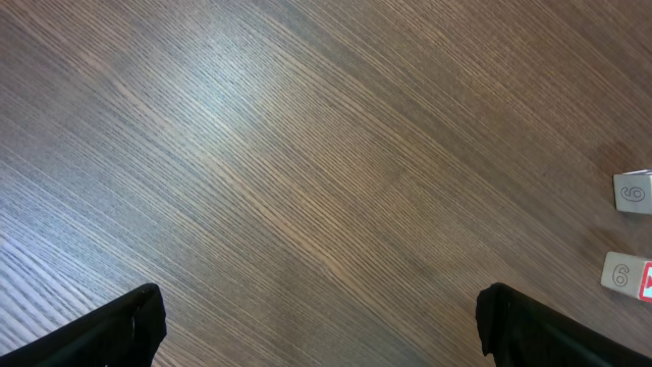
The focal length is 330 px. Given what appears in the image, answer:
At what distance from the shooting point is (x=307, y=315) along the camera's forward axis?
0.249 m

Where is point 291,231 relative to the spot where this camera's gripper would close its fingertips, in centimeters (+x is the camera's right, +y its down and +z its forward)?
(-2.6, 0.2, 15.1)

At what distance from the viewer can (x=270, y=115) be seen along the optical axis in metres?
0.243

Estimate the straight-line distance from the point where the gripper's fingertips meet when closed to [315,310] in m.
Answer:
0.167

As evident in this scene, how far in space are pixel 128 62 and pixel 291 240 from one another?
0.172 metres

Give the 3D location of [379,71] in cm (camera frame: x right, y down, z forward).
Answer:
(3.9, -8.5, 25.0)

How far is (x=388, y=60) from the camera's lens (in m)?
0.250

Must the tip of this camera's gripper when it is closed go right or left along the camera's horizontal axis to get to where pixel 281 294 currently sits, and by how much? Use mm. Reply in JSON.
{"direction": "left", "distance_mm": 34}

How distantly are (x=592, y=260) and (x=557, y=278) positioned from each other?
3.4 centimetres

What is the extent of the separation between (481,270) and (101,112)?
308 mm

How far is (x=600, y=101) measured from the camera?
0.880 feet

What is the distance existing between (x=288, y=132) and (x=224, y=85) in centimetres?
5.7

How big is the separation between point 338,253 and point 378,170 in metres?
0.069

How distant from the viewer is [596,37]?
0.874 ft

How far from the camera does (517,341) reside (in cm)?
8.1

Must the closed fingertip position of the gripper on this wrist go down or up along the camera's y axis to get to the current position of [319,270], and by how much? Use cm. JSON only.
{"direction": "down", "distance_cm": 3.1}

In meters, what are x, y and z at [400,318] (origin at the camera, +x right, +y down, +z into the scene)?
(0.057, 0.104, 0.257)

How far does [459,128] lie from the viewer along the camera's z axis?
0.843 feet

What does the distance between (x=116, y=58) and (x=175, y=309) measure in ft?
0.604

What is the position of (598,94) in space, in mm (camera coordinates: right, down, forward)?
(221, -74, 268)

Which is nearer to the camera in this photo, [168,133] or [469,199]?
[168,133]

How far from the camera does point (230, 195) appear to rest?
241mm

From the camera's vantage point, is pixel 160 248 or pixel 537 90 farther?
pixel 537 90

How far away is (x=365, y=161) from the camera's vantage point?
25.0cm

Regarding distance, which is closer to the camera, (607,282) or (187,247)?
(187,247)
